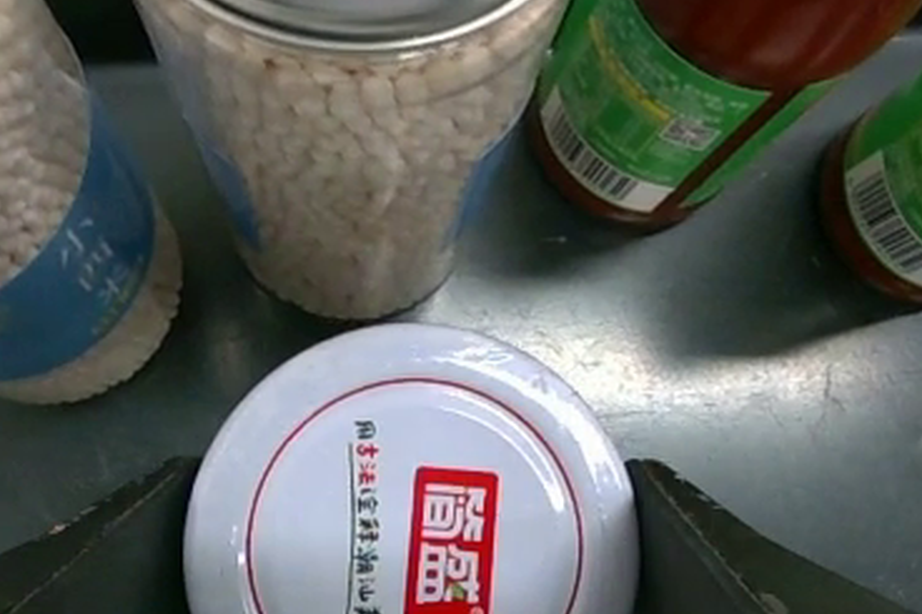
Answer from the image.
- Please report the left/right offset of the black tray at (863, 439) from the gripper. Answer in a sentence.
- The sideways correction needed to align the end effector with the black tray at (863, 439) is 4 inches to the right.
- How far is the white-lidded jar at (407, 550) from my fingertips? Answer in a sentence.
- The white-lidded jar at (407, 550) is located 1 inch from the end effector's fingertips.
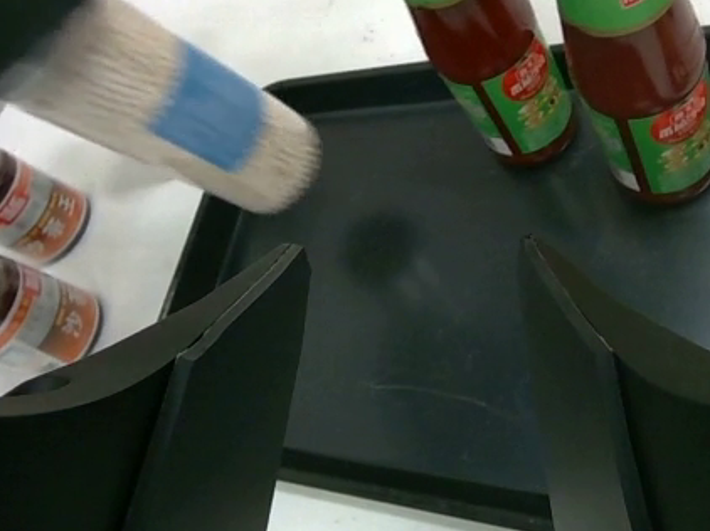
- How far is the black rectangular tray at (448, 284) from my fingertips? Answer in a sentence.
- The black rectangular tray at (448, 284) is located 8 inches from the end effector's fingertips.
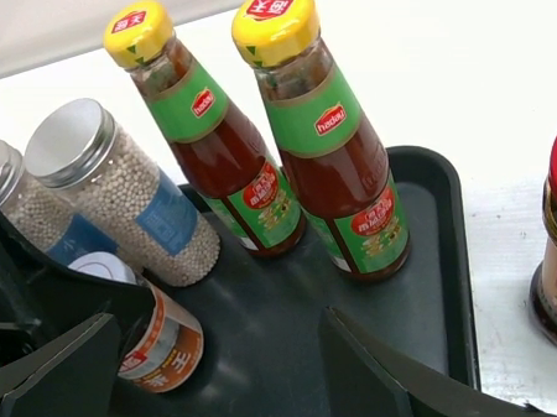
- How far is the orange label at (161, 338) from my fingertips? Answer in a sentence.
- The orange label at (161, 338) is located 6 inches from the end effector's fingertips.
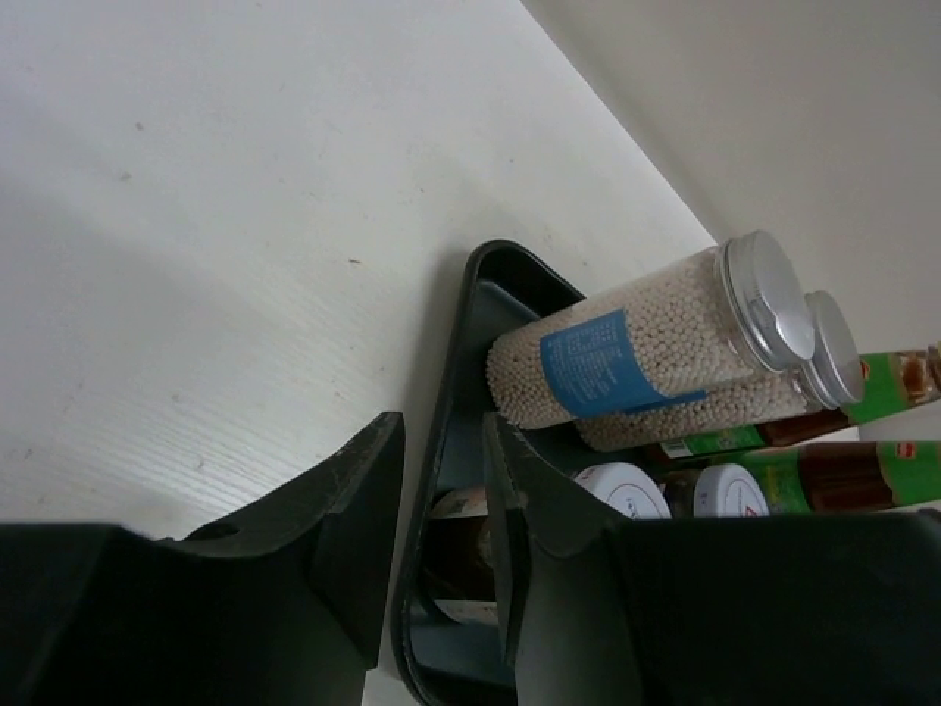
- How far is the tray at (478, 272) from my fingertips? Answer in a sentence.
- The tray at (478, 272) is located 8 inches from the end effector's fingertips.
